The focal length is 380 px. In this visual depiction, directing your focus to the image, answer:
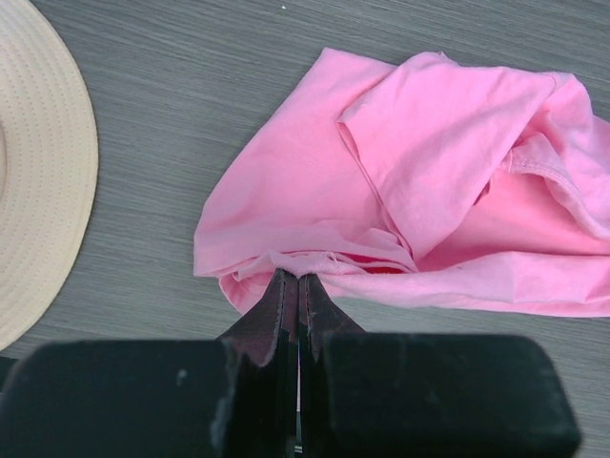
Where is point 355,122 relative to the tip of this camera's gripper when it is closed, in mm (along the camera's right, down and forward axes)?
(39, -96, 120)

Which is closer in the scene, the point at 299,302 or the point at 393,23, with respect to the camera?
the point at 299,302

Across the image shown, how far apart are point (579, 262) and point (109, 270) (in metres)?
0.367

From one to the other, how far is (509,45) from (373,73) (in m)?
0.127

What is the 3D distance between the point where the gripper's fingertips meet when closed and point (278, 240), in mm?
125

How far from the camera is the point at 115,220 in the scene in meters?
0.288

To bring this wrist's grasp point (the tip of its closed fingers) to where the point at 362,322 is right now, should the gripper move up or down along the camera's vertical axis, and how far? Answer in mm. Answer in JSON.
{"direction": "down", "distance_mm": 58}

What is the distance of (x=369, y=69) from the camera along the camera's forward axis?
0.917 feet

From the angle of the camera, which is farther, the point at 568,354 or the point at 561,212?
the point at 568,354

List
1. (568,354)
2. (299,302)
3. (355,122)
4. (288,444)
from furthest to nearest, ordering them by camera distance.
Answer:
(568,354)
(355,122)
(299,302)
(288,444)

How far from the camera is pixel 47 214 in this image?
10.83 inches

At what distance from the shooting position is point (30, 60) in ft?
0.870

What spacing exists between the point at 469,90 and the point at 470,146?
40 mm

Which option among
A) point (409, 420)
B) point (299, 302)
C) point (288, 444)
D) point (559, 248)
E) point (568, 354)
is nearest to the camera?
point (409, 420)

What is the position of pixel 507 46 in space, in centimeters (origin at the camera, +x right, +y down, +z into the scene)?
(16.7, -15.3, 30.6)

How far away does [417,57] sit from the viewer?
0.893 feet

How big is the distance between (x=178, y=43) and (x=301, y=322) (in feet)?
0.901

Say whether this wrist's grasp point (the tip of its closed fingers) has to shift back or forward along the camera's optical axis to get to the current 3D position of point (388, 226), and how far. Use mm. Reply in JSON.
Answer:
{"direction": "forward", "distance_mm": 141}

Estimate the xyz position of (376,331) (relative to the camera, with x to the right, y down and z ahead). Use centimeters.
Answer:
(5.9, 8.3, 31.1)

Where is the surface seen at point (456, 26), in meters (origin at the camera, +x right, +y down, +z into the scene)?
(0.122, -0.167, 0.302)

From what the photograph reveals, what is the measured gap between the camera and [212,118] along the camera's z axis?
0.290 m

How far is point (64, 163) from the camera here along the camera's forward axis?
27.5 centimetres

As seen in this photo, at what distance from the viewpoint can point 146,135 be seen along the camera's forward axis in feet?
0.941

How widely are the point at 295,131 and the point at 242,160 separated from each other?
0.151 feet

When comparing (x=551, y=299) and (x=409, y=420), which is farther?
(x=551, y=299)

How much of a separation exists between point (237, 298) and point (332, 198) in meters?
0.104

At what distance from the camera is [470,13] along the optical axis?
11.92 inches
